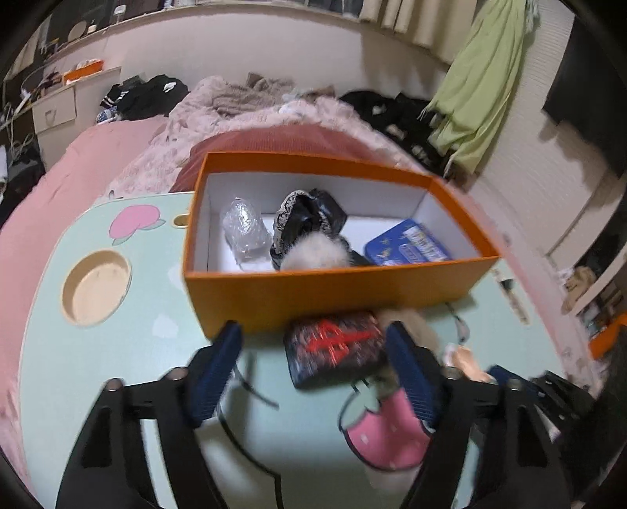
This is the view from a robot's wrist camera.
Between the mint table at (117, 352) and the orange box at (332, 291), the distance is 153 mm.
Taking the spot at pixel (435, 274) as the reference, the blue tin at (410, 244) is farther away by 69 mm.
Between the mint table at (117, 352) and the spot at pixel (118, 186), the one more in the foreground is the mint table at (117, 352).
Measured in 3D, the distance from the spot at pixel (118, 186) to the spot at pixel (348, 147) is 486 mm.
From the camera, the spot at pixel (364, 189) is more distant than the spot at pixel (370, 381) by 85 mm.
